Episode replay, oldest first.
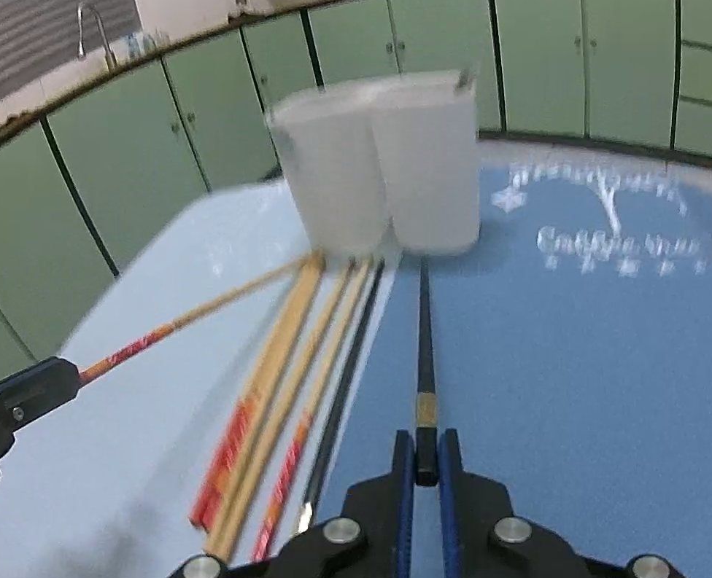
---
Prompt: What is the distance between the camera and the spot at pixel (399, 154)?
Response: approximately 29.4 cm

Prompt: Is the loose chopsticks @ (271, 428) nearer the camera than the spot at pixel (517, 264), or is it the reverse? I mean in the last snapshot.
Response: the loose chopsticks @ (271, 428)

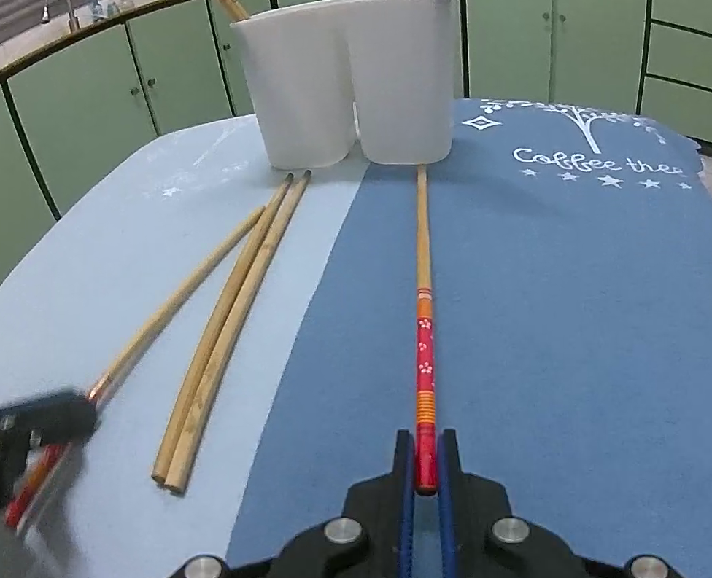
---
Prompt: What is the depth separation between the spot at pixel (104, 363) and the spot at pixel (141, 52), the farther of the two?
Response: approximately 113.1 cm

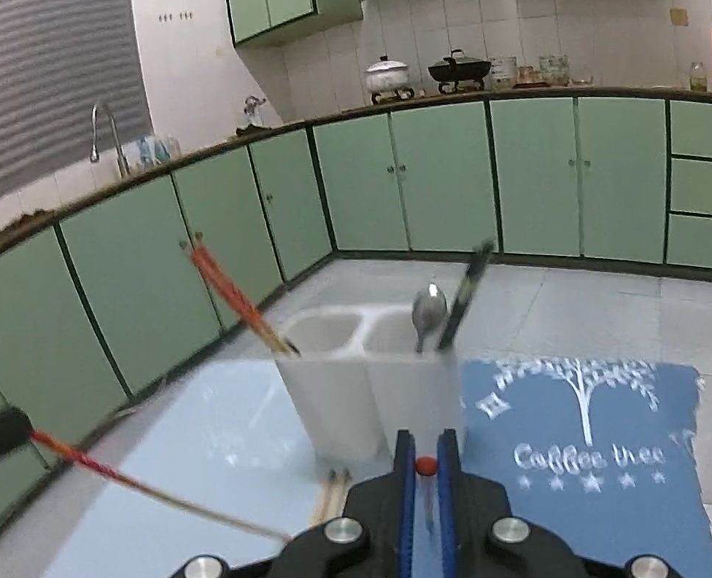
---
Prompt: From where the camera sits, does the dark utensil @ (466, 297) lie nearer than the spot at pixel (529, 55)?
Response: yes

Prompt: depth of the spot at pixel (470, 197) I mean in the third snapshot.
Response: approximately 190.8 cm

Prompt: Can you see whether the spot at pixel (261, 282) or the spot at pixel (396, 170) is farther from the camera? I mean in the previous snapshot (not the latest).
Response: the spot at pixel (396, 170)

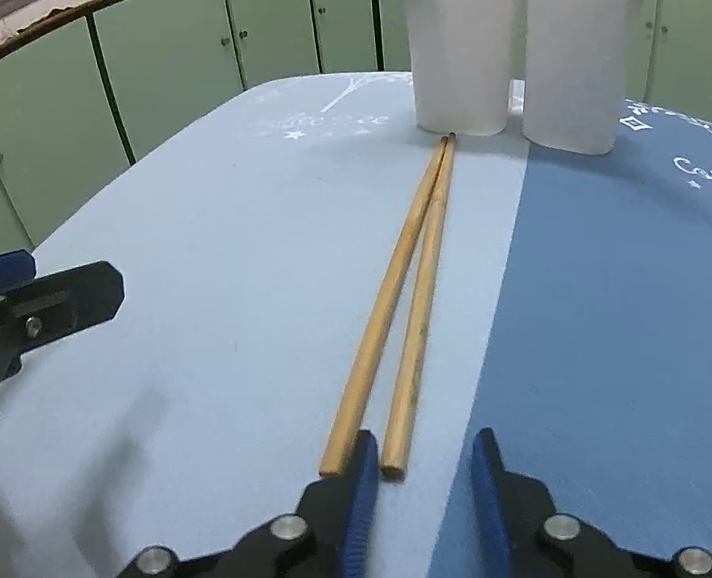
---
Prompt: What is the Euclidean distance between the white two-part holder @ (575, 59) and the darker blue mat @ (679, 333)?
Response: approximately 17.8 cm

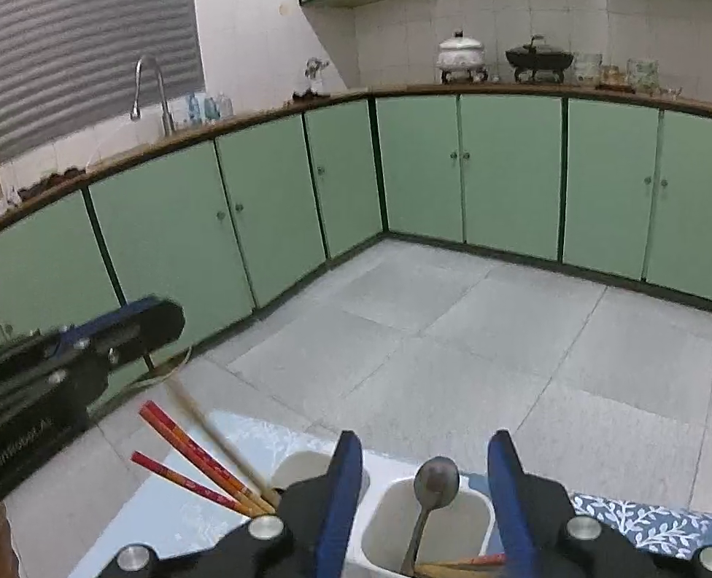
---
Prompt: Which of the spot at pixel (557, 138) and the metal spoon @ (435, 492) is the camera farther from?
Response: the spot at pixel (557, 138)

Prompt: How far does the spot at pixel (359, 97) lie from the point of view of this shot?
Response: approximately 197.2 cm

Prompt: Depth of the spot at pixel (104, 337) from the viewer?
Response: approximately 15.2 cm

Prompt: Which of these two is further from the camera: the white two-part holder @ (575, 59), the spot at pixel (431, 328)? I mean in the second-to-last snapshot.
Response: the white two-part holder @ (575, 59)

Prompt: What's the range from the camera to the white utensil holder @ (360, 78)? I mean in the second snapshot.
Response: approximately 27.5 cm

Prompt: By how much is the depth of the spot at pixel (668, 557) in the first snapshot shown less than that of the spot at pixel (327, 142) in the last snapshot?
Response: 177.2 cm

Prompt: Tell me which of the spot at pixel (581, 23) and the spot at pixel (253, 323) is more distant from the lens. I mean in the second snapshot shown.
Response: the spot at pixel (581, 23)

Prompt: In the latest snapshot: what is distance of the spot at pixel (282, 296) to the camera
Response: approximately 195.7 cm

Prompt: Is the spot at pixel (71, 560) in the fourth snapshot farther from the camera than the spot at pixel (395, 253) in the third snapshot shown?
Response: no

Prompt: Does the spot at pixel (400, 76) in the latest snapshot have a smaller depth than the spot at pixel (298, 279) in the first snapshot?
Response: no

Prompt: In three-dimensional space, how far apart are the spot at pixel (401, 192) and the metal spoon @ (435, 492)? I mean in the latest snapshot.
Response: approximately 200.7 cm

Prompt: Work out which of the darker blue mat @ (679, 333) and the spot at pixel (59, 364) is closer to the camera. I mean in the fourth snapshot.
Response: the darker blue mat @ (679, 333)

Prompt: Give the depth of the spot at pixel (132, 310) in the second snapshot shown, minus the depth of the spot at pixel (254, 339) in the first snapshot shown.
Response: -7.1 cm

